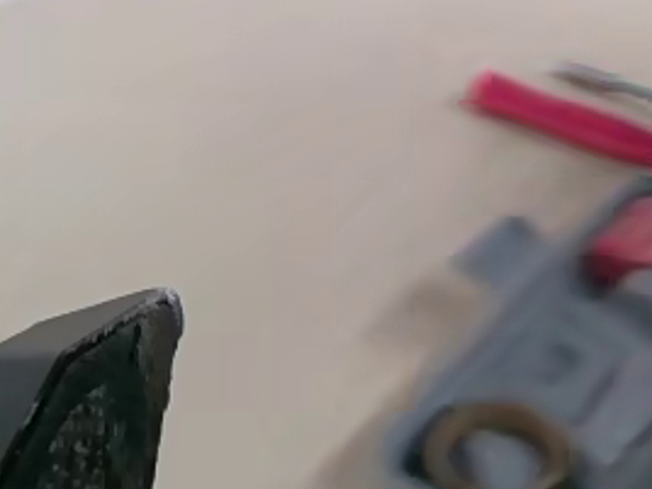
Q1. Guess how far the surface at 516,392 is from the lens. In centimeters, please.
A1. 27.8 cm, roughly.

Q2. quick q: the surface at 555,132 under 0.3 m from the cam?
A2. No

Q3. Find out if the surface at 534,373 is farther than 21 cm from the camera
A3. Yes

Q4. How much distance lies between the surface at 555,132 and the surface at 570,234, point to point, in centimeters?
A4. Close to 11.2 cm.

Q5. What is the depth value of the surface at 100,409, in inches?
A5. Estimated at 3.2 in.

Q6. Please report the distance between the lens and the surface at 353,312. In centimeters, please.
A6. Around 33.4 cm.

